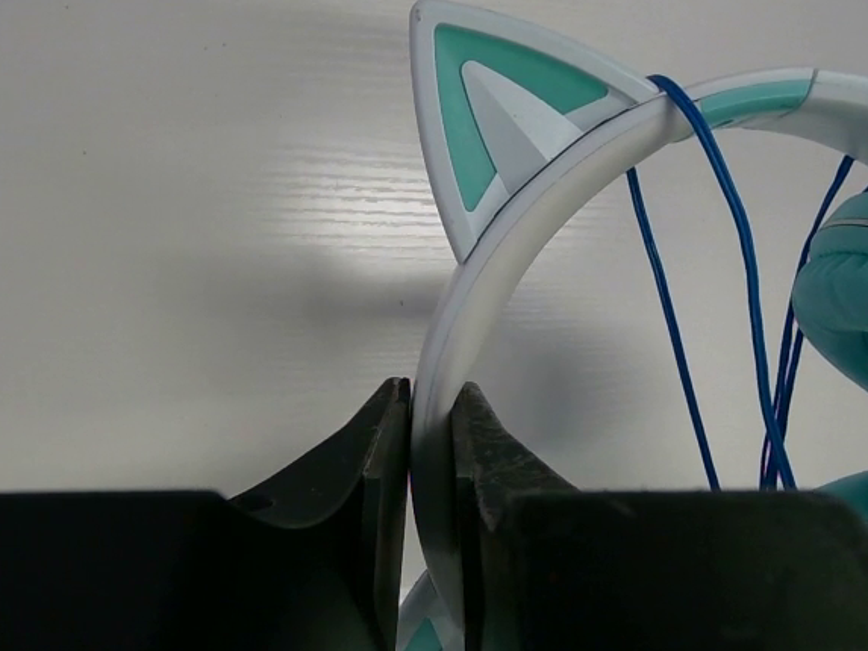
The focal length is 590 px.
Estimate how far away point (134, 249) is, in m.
0.214
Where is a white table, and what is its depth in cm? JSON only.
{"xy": [193, 182], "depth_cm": 22.1}
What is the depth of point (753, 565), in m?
0.032
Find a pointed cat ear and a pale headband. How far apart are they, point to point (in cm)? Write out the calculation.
Pointed cat ear: pixel (488, 114), depth ≈ 11.3 cm
Pale headband: pixel (488, 273), depth ≈ 11.6 cm
Difference in the image plane ≈ 3.0 cm
Depth difference = 11.6 - 11.3 = 0.3 cm
Total distance = √(difference in the image plane² + depth difference²) = √(3.0² + 0.3²) = 3.0 cm
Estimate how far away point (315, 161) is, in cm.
23.5
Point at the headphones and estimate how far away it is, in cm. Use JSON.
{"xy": [549, 174], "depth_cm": 11.3}
